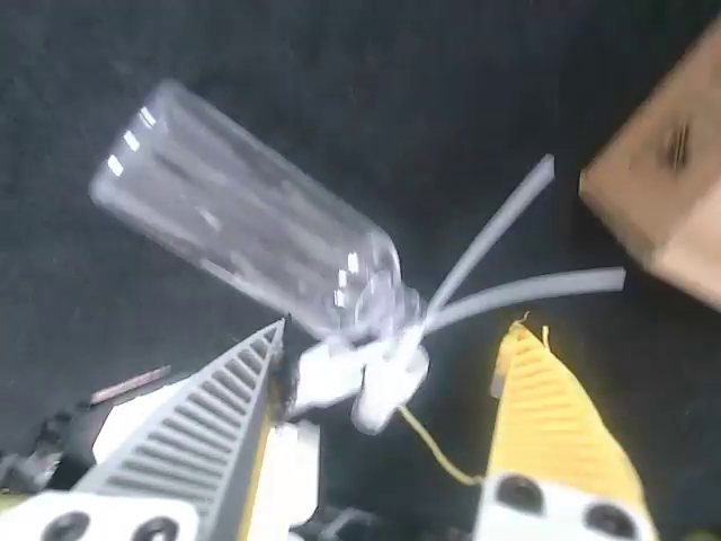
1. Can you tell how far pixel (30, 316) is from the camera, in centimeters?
21
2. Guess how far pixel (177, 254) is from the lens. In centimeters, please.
19
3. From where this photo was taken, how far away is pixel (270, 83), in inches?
6
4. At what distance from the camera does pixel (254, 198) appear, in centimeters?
18
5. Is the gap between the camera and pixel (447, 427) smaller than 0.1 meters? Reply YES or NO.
NO.
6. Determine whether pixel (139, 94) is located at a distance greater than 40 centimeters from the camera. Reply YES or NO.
NO.
